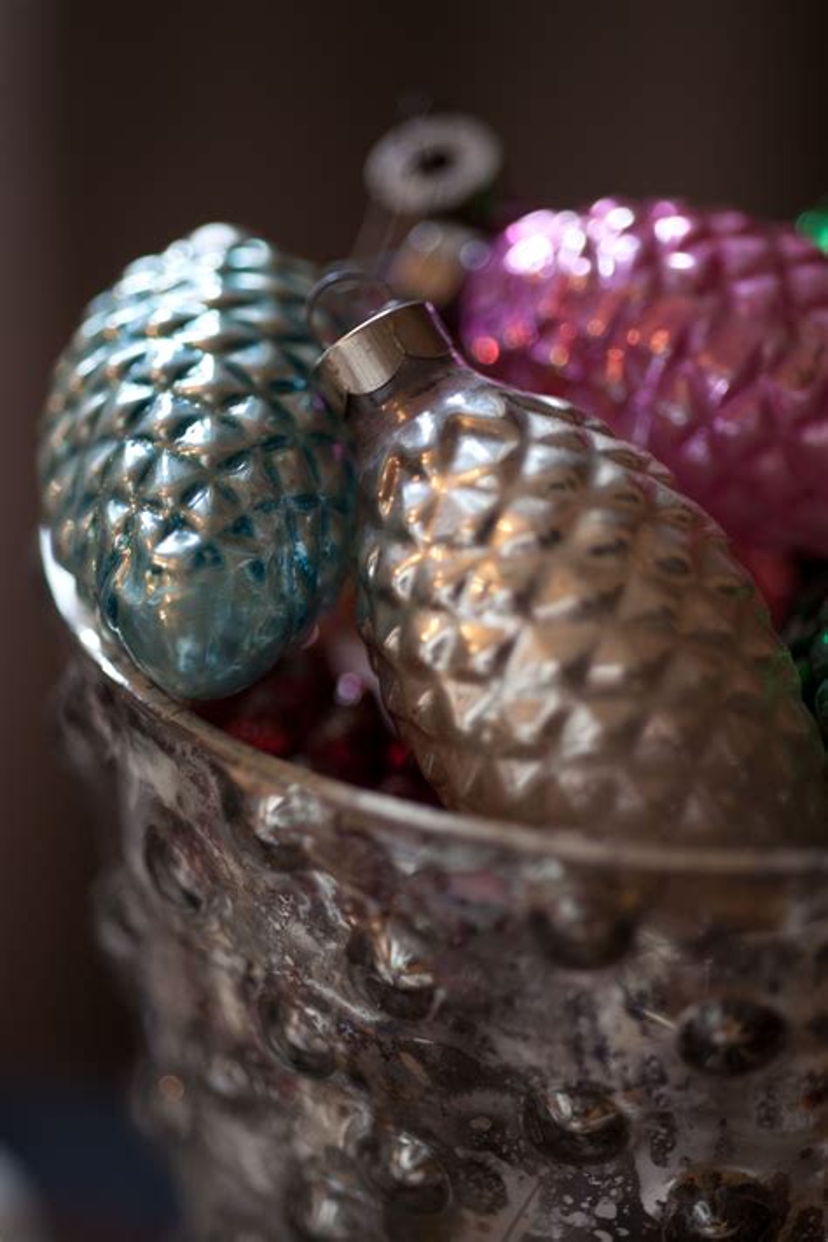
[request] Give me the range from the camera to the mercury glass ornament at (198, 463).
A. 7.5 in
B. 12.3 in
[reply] B
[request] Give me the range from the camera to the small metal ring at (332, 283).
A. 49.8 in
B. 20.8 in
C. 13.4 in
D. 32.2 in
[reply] C
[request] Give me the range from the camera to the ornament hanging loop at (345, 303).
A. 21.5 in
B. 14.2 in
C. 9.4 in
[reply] B
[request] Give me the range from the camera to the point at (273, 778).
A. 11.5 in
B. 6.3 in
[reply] A
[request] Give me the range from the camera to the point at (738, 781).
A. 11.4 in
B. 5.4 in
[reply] A
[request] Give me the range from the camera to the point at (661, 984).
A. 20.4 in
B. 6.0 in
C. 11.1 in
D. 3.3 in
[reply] C
